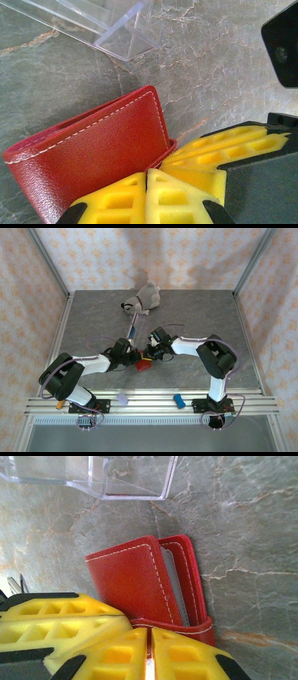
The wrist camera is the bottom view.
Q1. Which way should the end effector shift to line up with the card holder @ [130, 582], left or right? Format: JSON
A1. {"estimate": "left"}

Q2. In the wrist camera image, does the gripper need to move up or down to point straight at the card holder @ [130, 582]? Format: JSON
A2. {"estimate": "up"}

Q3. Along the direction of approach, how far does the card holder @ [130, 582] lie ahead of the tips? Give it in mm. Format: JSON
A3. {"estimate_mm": 12}

